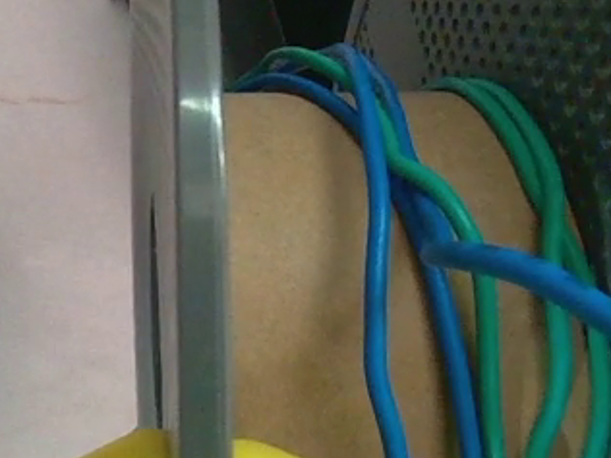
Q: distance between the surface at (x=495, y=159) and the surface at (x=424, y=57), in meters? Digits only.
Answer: 0.047
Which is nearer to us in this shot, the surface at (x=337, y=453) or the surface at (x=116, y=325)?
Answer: surface at (x=337, y=453)
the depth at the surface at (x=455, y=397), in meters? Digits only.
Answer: 0.116
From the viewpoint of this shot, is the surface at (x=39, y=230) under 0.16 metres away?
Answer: no
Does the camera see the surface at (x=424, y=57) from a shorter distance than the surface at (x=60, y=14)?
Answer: yes
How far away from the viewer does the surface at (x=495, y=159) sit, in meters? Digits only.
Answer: 0.132
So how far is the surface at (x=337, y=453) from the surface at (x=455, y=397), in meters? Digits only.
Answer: 0.020
